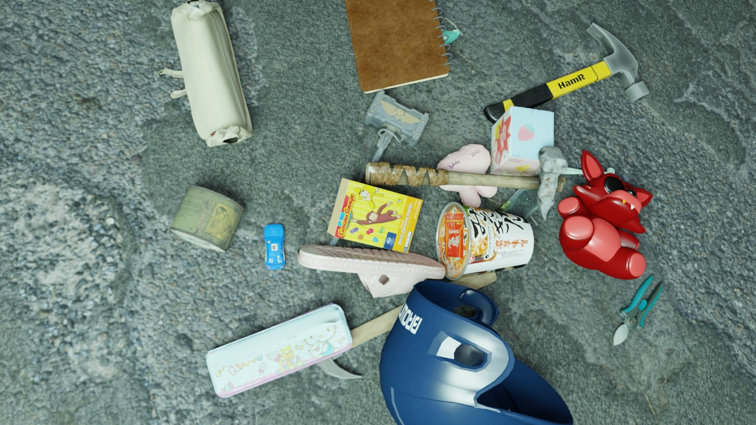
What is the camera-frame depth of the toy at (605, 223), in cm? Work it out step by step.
Edge pixels: (587, 151), (587, 269)
Real size parallel to the image plane ~ 19.9 cm
Size in the image = 269 - 151 = 118 px
Focal length ~ 540 px
Distance from the camera = focal length * real size / size in the image = 540 * 19.9 / 118 = 91.1 cm
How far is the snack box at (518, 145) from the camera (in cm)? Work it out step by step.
Edge pixels: (522, 107), (523, 176)
Real size parallel to the image plane ~ 11.8 cm
Size in the image = sqrt((523 - 522)**2 + (176 - 107)**2) = 69 px
Distance from the camera = focal length * real size / size in the image = 540 * 11.8 / 69 = 92.3 cm
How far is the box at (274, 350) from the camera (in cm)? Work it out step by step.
Edge pixels: (209, 373), (352, 338)
Real size parallel to the image plane ~ 21.8 cm
Size in the image = sqrt((352 - 209)**2 + (373 - 338)**2) = 147 px
Distance from the camera = focal length * real size / size in the image = 540 * 21.8 / 147 = 80.1 cm
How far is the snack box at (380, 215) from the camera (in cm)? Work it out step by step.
Edge pixels: (333, 209), (414, 231)
Real size parallel to the image plane ~ 13.3 cm
Size in the image = sqrt((414 - 333)**2 + (231 - 209)**2) = 84 px
Distance from the camera = focal length * real size / size in the image = 540 * 13.3 / 84 = 85.5 cm
